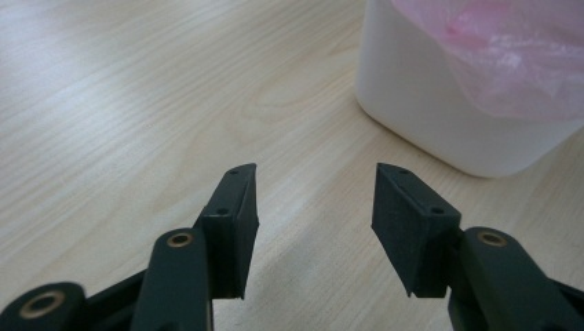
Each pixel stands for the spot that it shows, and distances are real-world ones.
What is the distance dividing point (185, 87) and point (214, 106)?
0.093 ft

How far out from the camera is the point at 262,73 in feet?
0.681

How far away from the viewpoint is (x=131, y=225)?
147mm

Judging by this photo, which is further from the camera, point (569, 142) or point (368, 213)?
point (569, 142)

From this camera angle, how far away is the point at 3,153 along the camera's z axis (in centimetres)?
17.2

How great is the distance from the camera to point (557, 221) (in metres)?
0.145

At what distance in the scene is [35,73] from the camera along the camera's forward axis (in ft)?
0.691

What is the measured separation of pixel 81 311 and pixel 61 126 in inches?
6.77

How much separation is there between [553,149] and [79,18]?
0.357m

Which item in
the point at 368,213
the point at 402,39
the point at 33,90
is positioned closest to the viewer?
the point at 402,39

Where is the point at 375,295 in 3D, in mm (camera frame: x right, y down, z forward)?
(36, 56, 128)

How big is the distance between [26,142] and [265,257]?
16.0 centimetres

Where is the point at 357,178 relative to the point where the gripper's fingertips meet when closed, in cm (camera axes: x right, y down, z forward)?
(2.6, -0.1, 4.8)

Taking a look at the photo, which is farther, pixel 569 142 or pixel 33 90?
pixel 33 90

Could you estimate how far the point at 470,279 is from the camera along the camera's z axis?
61 millimetres

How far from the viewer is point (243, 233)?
0.265 ft

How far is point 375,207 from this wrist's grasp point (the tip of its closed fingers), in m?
0.023

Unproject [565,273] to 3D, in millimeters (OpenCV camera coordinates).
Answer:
(121, 48, 132)

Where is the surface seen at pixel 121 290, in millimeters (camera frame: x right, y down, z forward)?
(-36, 27, 64)

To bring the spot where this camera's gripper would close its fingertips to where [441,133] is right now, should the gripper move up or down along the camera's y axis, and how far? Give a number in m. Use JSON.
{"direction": "up", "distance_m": 0.024}

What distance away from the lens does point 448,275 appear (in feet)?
0.236

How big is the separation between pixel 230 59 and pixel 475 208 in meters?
0.182

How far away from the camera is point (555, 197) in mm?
152

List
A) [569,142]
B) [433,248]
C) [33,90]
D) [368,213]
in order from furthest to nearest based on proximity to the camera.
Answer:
[33,90] > [569,142] > [368,213] > [433,248]

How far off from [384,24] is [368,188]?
79mm

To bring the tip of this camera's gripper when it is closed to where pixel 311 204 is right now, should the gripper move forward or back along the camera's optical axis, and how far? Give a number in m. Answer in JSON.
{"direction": "forward", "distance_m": 0.040}
